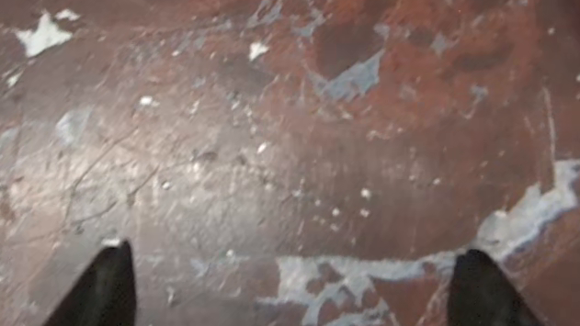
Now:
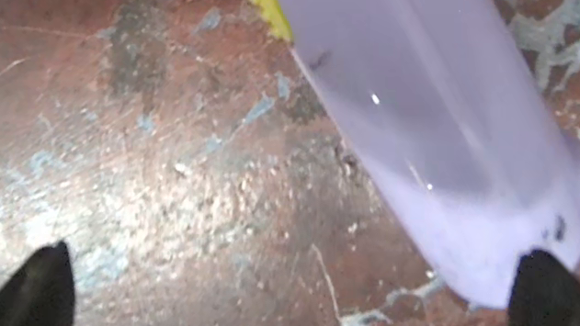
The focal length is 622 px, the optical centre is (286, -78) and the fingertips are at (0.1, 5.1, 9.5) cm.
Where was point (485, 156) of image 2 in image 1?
out of view
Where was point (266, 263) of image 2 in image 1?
[499, 98]
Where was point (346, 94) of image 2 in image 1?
out of view
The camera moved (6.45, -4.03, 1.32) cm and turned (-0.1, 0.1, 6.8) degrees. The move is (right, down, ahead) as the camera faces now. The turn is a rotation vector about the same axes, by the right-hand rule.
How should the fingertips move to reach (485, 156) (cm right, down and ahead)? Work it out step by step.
In image 1: out of view, so can't triangulate
Depth ≈ 11.2 cm
Right of the camera ≈ 3.6 cm
Down from the camera ≈ 3.9 cm
Offset = (right, down, depth) - fingertips = (3.6, 3.9, 11.2) - (0.1, 5.1, 9.5) = (3.5, -1.2, 1.7) cm
Between the fingers? no
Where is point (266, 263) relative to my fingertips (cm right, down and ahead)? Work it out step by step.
In image 1: (499, 98)
Lens distortion: small
With the camera's turn undone = (499, 98) rotated by (0.1, -0.1, -6.8) degrees = (517, 70)
Disparity in x = 517 - 266 = 251 px
Pixels from centre = 517 - 286 = 231 px
Depth = (focal length × move right - pixels from centre × move ahead) / disparity = (622 × 6.45 - 231 × 1.32) / 251 = (4011.9 - 304.92) / 251 = 3706.98 / 251 = 14.8 cm
Right of the camera ≈ -0.5 cm
Down from the camera ≈ 7.6 cm
Offset = (right, down, depth) - fingertips = (-0.5, 7.6, 14.8) - (0.1, 5.1, 9.5) = (-0.6, 2.5, 5.3) cm
Between the fingers? no
